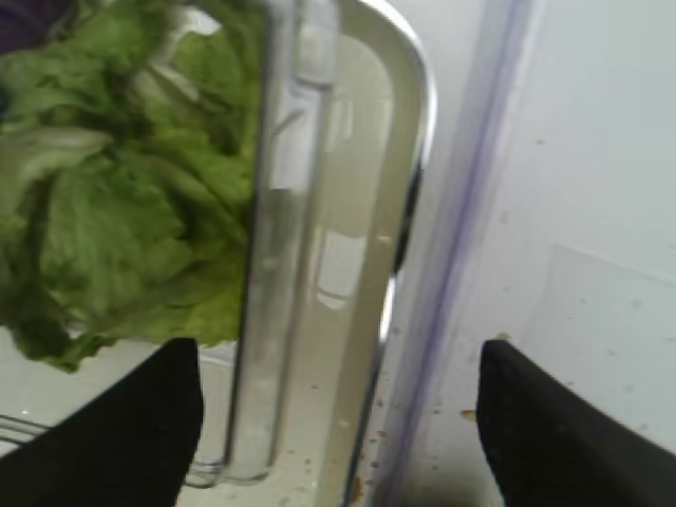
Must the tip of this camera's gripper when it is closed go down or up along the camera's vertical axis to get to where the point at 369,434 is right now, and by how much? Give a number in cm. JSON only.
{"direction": "down", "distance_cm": 4.4}

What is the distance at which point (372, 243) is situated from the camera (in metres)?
0.18

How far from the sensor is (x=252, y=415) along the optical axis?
0.14 m

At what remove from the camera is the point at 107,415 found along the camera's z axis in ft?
0.28

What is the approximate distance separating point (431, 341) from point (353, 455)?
2.28 inches

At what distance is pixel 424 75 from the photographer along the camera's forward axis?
155 mm

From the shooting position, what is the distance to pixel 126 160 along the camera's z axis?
148 millimetres

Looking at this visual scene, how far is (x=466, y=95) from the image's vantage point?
0.523 ft

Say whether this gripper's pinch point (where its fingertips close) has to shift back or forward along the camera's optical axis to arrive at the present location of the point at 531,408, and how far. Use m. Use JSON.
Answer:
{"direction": "back", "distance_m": 0.029}

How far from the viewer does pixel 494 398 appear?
0.11m

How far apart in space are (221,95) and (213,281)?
0.182ft

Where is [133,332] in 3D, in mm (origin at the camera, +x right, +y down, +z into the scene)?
(-64, 29, 160)

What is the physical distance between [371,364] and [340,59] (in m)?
0.11

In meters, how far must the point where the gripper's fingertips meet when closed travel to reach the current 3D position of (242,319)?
0.03

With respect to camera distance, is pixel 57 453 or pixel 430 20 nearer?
pixel 57 453

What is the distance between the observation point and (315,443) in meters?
0.20

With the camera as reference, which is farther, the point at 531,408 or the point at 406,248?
the point at 406,248

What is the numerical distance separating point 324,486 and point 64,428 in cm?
15.1

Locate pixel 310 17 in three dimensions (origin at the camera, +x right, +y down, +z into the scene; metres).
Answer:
(-0.007, -0.047, 0.111)

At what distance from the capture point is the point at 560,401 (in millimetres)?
89

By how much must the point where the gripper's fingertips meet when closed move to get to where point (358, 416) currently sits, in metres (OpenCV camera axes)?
(0.007, 0.036, 0.079)

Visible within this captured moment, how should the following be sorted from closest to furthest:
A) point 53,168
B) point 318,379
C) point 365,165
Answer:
point 53,168 → point 365,165 → point 318,379

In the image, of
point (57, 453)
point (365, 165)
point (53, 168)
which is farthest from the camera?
point (365, 165)

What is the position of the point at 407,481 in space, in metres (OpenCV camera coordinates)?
(0.026, 0.097, 0.207)

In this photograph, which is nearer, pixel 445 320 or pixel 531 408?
pixel 531 408

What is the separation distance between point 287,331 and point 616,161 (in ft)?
0.37

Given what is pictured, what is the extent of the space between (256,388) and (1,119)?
105 millimetres
